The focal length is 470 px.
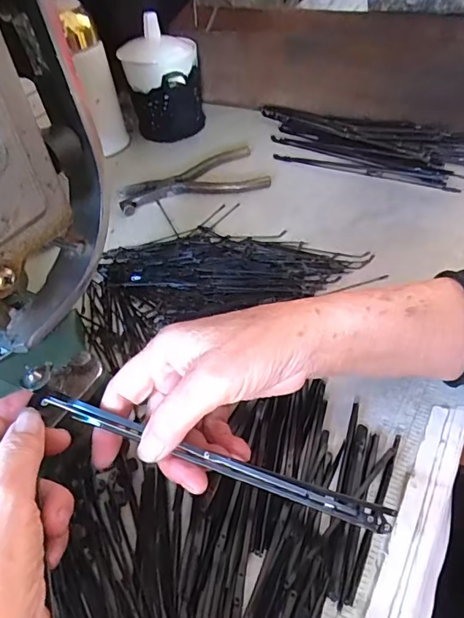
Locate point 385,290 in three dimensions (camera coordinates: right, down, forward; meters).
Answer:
(0.088, -0.011, 0.269)

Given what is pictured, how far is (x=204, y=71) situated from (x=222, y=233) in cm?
32.8

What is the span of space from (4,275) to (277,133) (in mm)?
453

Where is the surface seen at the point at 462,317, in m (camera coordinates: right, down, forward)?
(0.132, 0.005, 0.268)

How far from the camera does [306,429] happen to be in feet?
0.97

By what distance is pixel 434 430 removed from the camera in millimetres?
285

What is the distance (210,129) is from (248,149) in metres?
0.10

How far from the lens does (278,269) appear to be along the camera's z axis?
394 mm

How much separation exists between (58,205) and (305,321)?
0.13 m

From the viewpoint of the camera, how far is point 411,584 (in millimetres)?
228

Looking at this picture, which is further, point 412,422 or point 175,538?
point 412,422

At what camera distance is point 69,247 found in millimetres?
268

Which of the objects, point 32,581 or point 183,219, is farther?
point 183,219

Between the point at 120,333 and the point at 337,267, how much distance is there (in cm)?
18.7

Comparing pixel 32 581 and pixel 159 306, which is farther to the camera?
pixel 159 306

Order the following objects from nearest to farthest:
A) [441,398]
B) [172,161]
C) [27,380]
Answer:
[27,380] < [441,398] < [172,161]

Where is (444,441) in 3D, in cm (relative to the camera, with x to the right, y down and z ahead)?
(12.7, 7.9, 28.0)

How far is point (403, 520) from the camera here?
24.6 centimetres

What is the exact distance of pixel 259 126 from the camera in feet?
1.94

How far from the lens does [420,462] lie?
0.891ft

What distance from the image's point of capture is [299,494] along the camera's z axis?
234 mm

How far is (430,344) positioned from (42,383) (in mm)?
223

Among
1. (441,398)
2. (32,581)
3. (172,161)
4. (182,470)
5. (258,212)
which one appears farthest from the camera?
(172,161)
